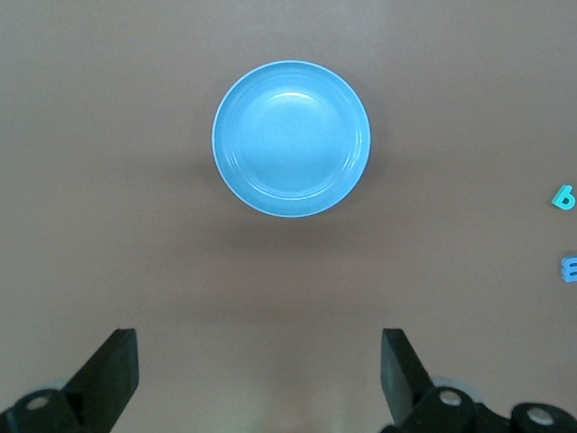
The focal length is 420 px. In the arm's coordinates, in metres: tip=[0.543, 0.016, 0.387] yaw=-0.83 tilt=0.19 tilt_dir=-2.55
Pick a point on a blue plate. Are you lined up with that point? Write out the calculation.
Blue plate: at (293, 139)
Where the gripper would land: (286, 147)
Error right in the picture ~ 0.009 m
Error up in the picture ~ 0.011 m
Picture right, in the arm's axes = (cos(yaw), sin(yaw)) = (cos(-0.83), sin(-0.83)) = (0.675, -0.738)
Picture up, in the arm's axes = (-sin(yaw), cos(yaw)) = (0.738, 0.675)
Move = error right * picture right + error up * picture up = 0.009 * (0.675, -0.738) + 0.011 * (0.738, 0.675) = (0.014, 0.001) m
Target = tip + move = (0.543, 0.016) + (0.014, 0.001) = (0.557, 0.017) m
Length of the move = sqrt(0.014**2 + 0.001**2) = 0.014 m
Lined up (within 0.02 m)? 0.014 < 0.02, so yes
